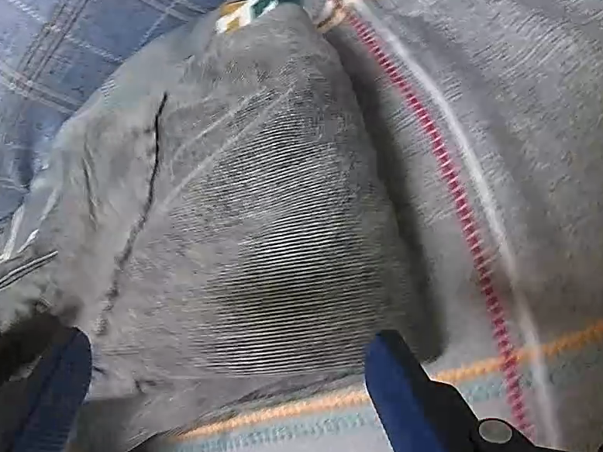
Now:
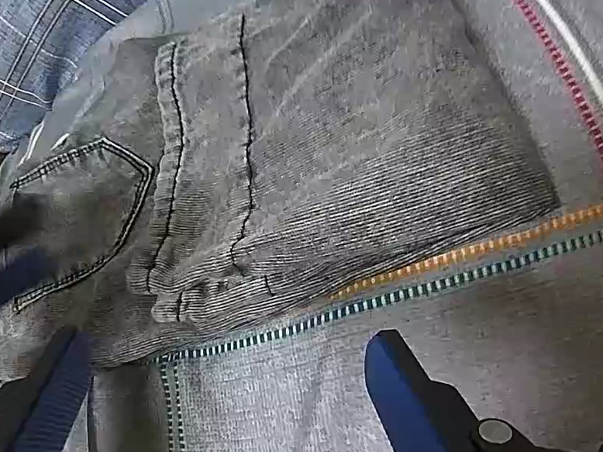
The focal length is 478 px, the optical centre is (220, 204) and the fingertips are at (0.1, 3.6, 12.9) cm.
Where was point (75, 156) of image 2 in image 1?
[36, 265]
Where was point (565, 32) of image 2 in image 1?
[465, 153]
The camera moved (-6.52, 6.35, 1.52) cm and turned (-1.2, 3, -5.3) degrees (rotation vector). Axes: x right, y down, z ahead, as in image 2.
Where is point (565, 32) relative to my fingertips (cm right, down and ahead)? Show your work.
Same point in image 1: (465, 153)
Lens distortion: too large to triangulate
Estimated depth: about 16.6 cm
Right of the camera: about 15.8 cm
Down from the camera: about -7.9 cm
From the fingertips = (right, down, depth) - fingertips = (15.8, -7.9, 16.6) - (0.1, 3.6, 12.9) = (15.7, -11.5, 3.7) cm
Between the fingers? no
